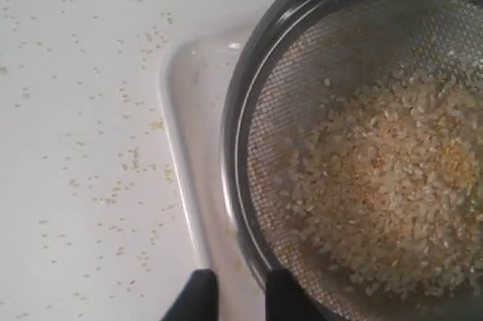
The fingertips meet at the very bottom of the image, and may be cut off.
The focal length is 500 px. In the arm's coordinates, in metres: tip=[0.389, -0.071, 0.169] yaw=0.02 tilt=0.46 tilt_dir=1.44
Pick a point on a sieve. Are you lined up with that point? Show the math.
Sieve: pixel (362, 18)
Spot straight below the gripper: (216, 259)
Error right in the picture ≈ 0.078 m
Error up in the picture ≈ 0.130 m
Picture right, in the arm's axes = (cos(yaw), sin(yaw)) = (cos(0.02), sin(0.02)) = (1.000, 0.020)
Picture up, in the arm's axes = (-sin(yaw), cos(yaw)) = (-0.020, 1.000)
Move = error right × picture right + error up × picture up = 0.078 × (1.000, 0.020) + 0.130 × (-0.020, 1.000) = (0.075, 0.132) m
New position = tip + move = (0.389, -0.071) + (0.075, 0.132) = (0.464, 0.061) m
Length of the move = √(0.075² + 0.132²) = 0.152 m
Lined up (within 0.02 m)? 0.152 ≥ 0.02, so no
